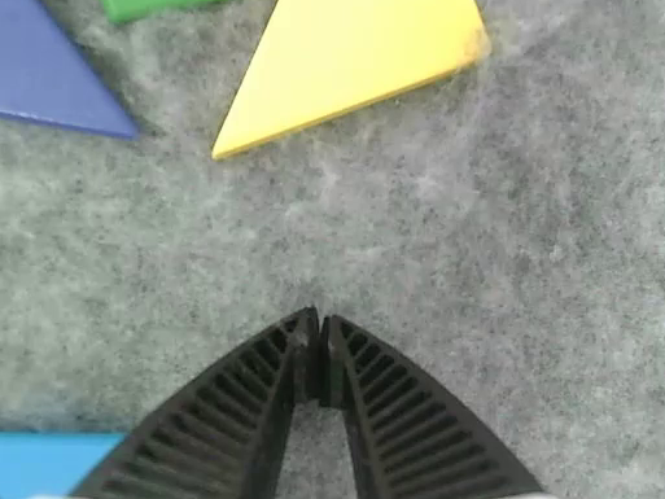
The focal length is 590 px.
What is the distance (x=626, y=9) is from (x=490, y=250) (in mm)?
74

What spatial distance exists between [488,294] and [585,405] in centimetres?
4.0

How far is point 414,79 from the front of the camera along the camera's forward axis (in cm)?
13.7

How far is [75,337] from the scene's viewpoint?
125 millimetres

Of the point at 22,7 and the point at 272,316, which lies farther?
the point at 272,316

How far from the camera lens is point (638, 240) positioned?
155 mm

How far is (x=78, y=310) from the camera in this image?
0.125 m

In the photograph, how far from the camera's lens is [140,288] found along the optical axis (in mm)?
127

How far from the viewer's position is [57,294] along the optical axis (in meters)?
0.124

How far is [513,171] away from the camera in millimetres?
146

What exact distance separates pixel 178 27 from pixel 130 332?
0.217ft

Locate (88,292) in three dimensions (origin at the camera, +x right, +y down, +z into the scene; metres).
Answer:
(-0.051, 0.009, 0.125)

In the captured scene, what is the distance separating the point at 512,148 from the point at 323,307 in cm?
6.2

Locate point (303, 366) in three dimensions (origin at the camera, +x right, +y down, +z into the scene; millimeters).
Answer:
(-5, 22, 112)

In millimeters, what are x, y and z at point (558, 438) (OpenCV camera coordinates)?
(58, 48, 151)

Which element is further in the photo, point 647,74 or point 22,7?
point 647,74

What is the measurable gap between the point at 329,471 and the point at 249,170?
71 millimetres

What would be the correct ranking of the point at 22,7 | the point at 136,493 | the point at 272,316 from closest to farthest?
the point at 136,493, the point at 22,7, the point at 272,316

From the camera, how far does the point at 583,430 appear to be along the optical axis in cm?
15.3

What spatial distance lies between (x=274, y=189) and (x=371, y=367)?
0.154 feet

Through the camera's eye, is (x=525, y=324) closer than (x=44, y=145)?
No

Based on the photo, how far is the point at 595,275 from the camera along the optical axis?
0.500ft

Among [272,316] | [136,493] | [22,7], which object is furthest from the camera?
[272,316]
